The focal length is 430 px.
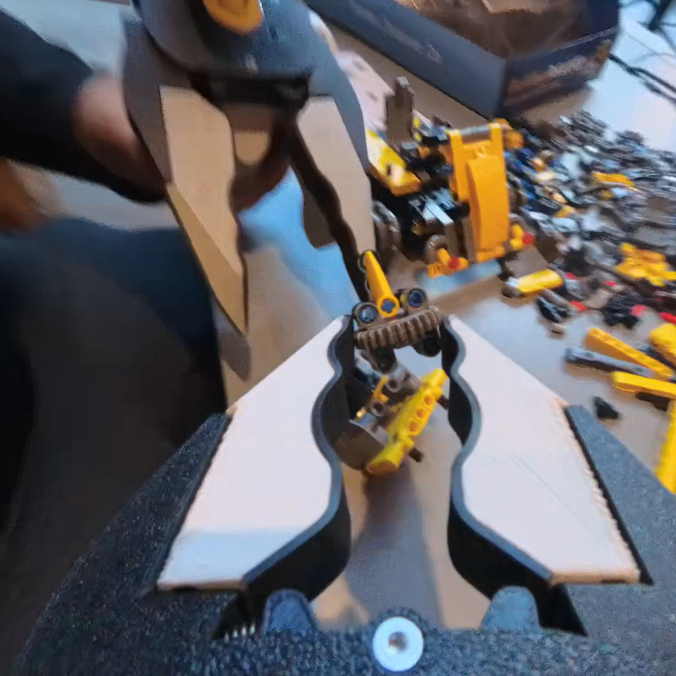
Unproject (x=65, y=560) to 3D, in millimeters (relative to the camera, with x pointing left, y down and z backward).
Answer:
(147, 124, -257)

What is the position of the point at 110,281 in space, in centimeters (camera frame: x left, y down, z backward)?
(18.5, -4.5, -40.1)

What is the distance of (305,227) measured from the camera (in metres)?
0.27

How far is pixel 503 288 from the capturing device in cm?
29.2

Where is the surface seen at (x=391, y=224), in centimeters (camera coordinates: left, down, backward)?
(-3.5, -6.9, -27.1)

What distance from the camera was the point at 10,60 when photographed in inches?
11.57

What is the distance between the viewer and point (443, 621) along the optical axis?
167mm

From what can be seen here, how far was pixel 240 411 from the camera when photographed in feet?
0.32

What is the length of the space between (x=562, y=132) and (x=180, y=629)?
509 mm

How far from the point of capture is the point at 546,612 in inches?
2.30

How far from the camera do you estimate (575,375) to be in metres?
0.25

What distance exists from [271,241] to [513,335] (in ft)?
0.57

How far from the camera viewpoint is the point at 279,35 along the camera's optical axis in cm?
21.5

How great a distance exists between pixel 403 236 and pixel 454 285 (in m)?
0.05

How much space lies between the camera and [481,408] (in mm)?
91
